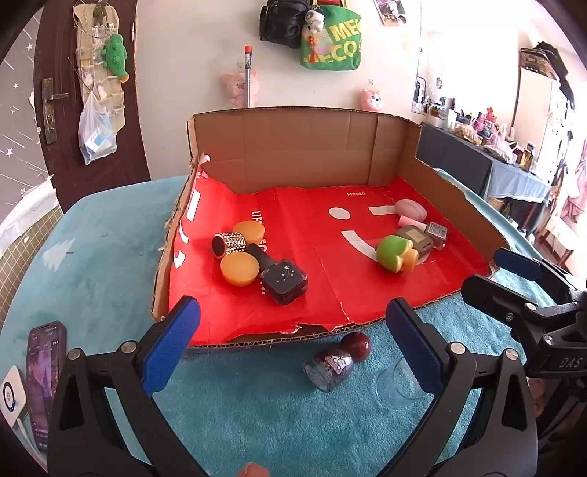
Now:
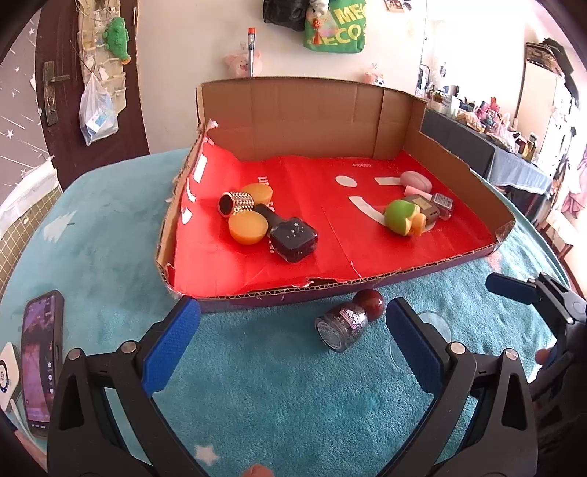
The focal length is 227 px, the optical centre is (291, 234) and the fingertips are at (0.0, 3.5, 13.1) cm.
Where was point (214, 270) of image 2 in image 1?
[207, 314]
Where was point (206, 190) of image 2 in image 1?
[198, 230]
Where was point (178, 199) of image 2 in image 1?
[170, 245]
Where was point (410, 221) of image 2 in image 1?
[401, 259]
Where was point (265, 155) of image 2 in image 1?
[258, 187]
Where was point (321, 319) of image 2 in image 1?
[307, 363]
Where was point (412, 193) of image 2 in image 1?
[406, 224]
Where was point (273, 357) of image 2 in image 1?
[264, 396]
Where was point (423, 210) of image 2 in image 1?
[416, 243]
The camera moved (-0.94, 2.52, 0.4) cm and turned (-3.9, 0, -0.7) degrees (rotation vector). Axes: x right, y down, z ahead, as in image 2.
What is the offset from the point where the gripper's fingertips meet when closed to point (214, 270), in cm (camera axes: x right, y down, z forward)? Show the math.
Match in image 1: (207, 314)
Lens distortion: too large to triangulate
Depth by eye ≈ 17.2 cm
Right of the camera ≈ -6.1 cm
Down from the camera ≈ 2.9 cm
From the fingertips = (right, down, depth) − fingertips = (-6.1, 2.9, 17.2) − (0.0, 3.5, 13.1) = (-6.1, -0.6, 4.1) cm
Is that point where the fingertips would close? no
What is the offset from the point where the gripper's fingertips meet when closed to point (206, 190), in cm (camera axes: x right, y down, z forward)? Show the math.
Match in image 1: (198, 230)
Lens distortion: too large to triangulate
Depth by eye ≈ 23.3 cm
Right of the camera ≈ -9.4 cm
Down from the camera ≈ -4.8 cm
From the fingertips = (right, down, depth) − fingertips = (-9.4, -4.8, 23.3) − (0.0, 3.5, 13.1) = (-9.4, -8.3, 10.2) cm
Is that point where the fingertips would close? no
